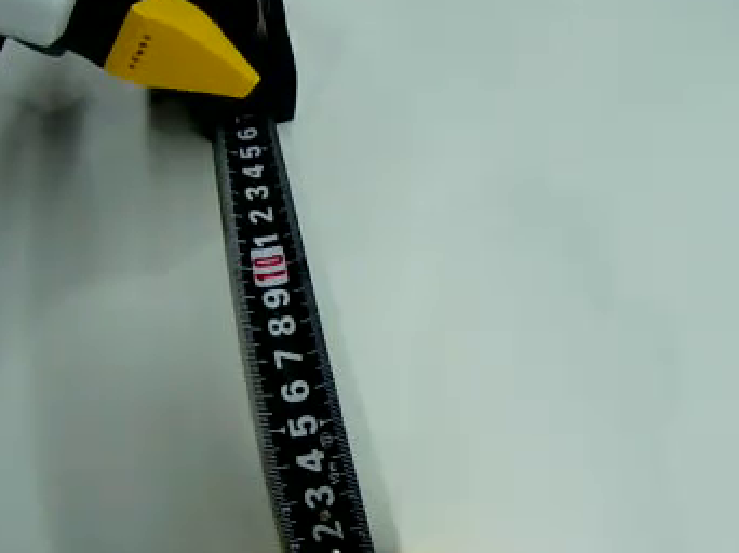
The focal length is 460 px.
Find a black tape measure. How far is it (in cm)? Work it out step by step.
Position in the image: (305, 450)
Edges: (246, 371), (326, 352)
Size in pixels = √((326 − 246)² + (371 − 352)²) = 82 px
Actual size ≈ 2.3 cm
Distance = focal length × actual size / size in pixels = 460 × 2.3 / 82 = 12.9 cm
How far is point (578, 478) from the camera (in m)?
0.129
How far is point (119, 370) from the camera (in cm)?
14.4
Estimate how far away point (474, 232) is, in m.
0.152
